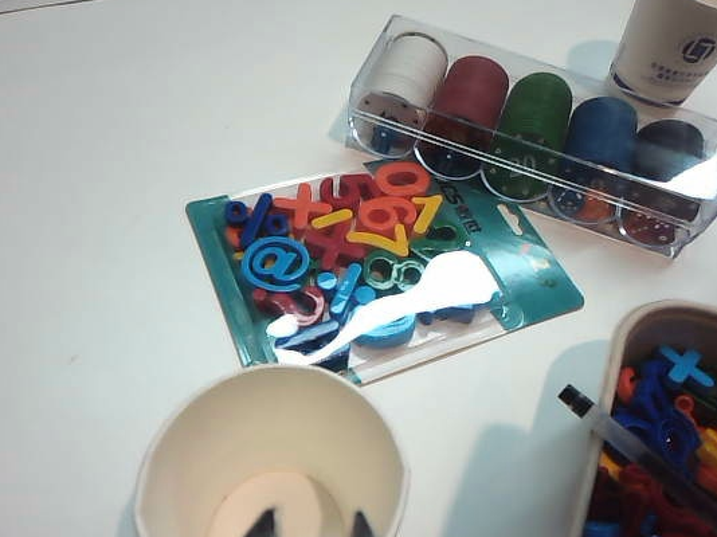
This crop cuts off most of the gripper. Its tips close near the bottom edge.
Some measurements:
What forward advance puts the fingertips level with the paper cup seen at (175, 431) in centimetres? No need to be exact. 7
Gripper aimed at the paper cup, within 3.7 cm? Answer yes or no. No
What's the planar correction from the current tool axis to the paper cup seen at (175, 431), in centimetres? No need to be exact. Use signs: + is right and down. (-5, 4)
